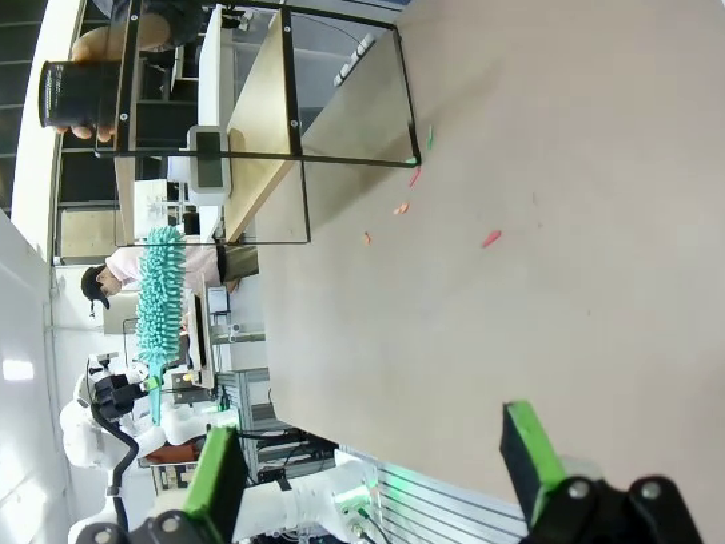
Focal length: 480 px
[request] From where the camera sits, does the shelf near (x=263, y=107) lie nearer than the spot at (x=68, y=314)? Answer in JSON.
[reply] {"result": true}
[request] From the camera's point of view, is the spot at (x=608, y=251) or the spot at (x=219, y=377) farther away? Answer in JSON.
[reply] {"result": "spot at (x=219, y=377)"}
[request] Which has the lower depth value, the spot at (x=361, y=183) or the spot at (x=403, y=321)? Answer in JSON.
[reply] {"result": "spot at (x=403, y=321)"}
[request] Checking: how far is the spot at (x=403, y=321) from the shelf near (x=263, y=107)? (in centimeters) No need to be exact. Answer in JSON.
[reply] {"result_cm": 33}
